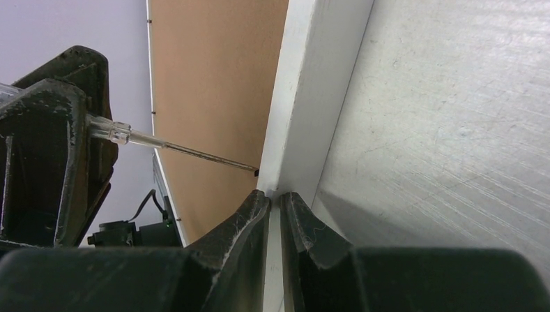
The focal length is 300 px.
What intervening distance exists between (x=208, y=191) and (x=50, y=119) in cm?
20.6

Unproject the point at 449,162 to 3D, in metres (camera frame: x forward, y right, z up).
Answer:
(0.092, 0.054, -0.002)

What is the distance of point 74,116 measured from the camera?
0.110 m

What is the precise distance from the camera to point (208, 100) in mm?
277

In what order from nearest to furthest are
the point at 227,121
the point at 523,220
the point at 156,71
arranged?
1. the point at 523,220
2. the point at 227,121
3. the point at 156,71

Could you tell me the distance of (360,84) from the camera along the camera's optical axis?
0.397 ft

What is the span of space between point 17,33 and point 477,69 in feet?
2.547

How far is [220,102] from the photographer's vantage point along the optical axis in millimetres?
248

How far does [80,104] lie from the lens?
0.108m

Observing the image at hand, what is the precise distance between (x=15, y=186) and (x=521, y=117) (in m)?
0.179

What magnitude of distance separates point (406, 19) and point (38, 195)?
164 mm

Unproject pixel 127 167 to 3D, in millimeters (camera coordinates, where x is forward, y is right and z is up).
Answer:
(796, -385, -29)

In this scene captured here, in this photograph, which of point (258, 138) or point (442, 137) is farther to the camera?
point (258, 138)

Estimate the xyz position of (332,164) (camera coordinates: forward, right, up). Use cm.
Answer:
(14.3, 2.7, -0.4)

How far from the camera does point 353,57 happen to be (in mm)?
121

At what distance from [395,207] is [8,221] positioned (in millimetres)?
161

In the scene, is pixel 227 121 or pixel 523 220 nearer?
pixel 523 220

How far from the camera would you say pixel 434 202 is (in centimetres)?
9.8

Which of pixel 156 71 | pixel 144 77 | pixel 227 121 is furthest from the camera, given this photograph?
pixel 144 77

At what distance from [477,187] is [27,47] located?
78.5 cm

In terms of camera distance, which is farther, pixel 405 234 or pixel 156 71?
pixel 156 71

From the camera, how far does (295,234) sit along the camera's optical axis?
3.48 inches

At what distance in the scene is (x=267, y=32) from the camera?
0.555ft
